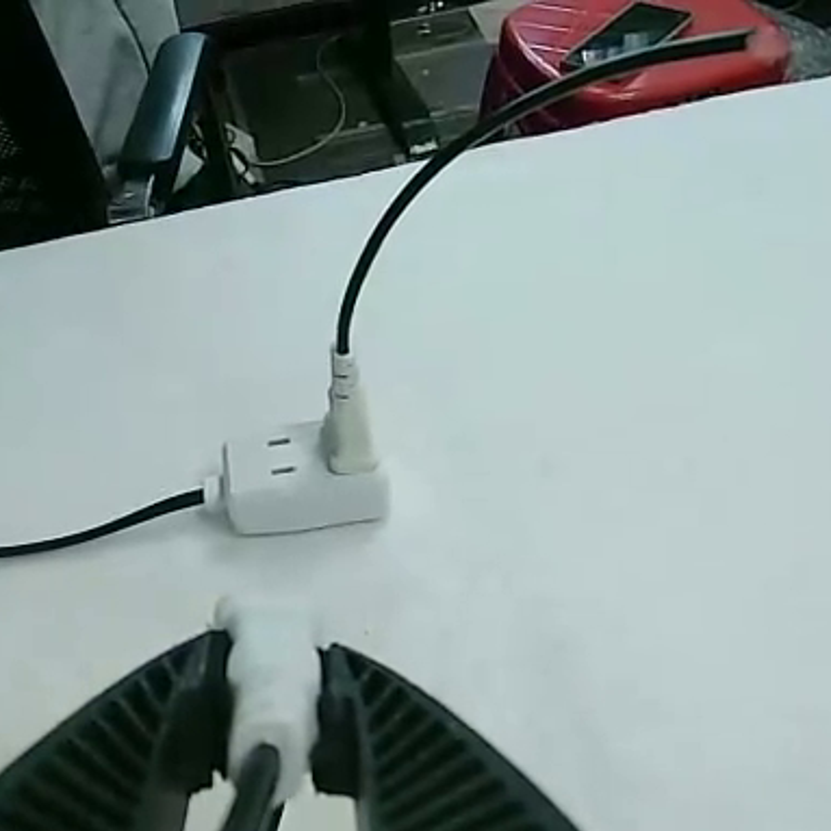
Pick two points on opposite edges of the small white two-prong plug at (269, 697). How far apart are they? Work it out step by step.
True size ≈ 1.1 cm
Edge pixels: (233, 700), (320, 693)
Size in pixels = √((320 − 233)² + (700 − 693)²) = 87 px
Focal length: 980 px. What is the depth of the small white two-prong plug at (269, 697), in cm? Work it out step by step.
Distance from the camera = focal length × true size / size in pixels = 980 × 1.1 / 87 = 12.4 cm
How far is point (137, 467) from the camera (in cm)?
32.3
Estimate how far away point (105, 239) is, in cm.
40.1
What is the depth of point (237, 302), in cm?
36.6
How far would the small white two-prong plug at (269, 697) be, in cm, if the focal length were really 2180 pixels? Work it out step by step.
Distance from the camera = focal length × true size / size in pixels = 2180 × 1.1 / 87 = 27.6 cm
